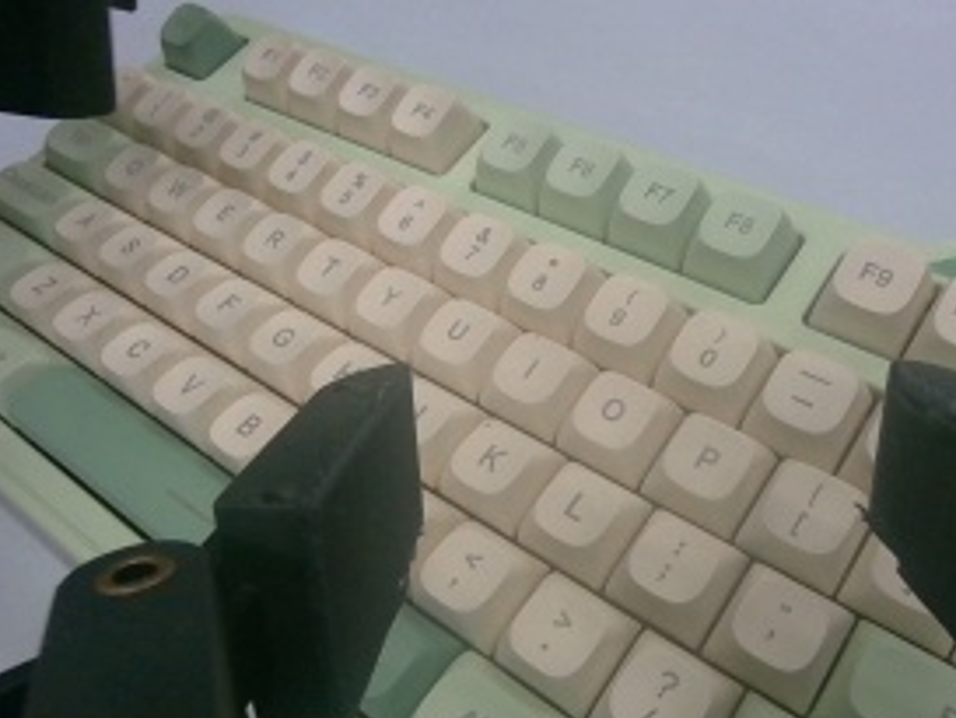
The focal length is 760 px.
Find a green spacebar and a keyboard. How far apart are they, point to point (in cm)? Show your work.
Green spacebar: pixel (117, 450), depth ~ 15.2 cm
Keyboard: pixel (674, 670), depth ~ 11.4 cm
Difference in the image plane ~ 11.2 cm
Depth difference = 15.2 - 11.4 = 3.8 cm
Distance = sqrt(difference in the image plane**2 + depth difference**2) = sqrt(11.2**2 + 3.8**2) = 11.8 cm
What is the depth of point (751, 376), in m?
0.136
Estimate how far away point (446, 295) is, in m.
0.160
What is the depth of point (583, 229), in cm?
16.6
